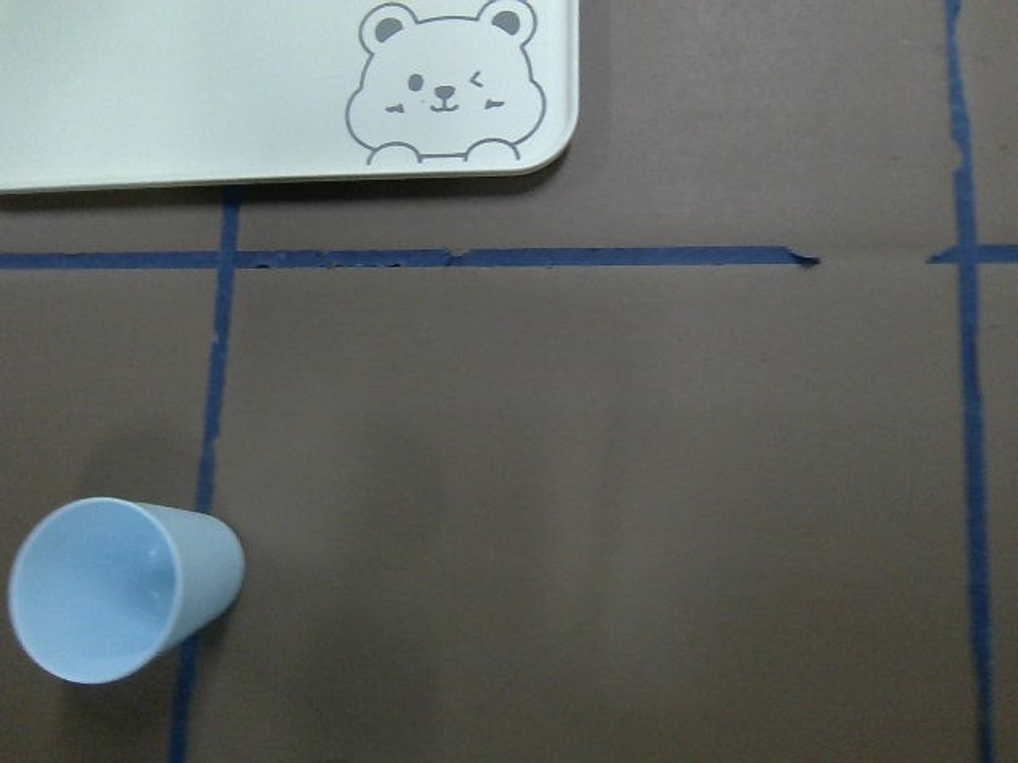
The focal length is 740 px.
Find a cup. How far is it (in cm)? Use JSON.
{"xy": [118, 579], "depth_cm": 36.7}
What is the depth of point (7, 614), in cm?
39.8
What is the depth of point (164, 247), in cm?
41.7
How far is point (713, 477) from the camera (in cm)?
37.2
